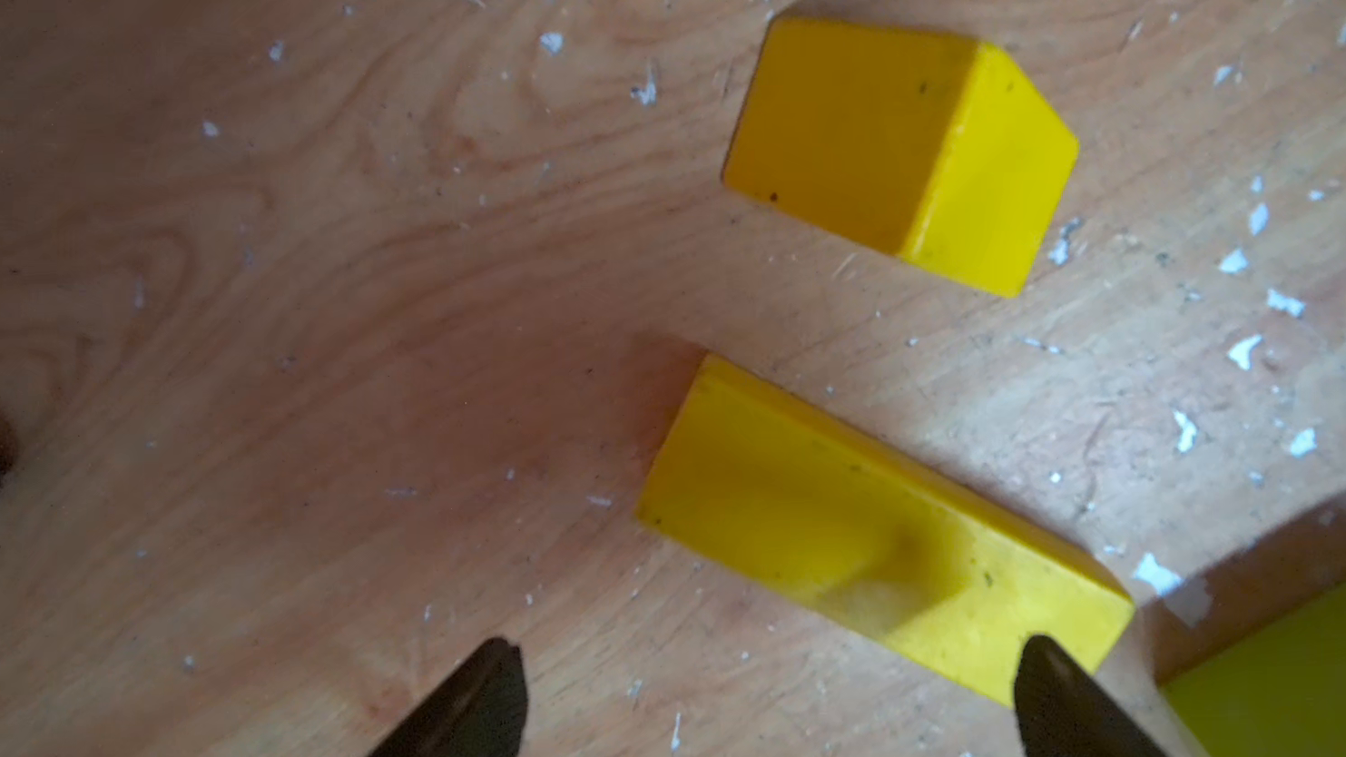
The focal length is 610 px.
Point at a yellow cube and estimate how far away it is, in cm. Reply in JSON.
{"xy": [902, 141], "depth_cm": 8.6}
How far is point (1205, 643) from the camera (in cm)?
12.9
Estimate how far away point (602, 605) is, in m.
0.13
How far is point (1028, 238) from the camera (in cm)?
10.8
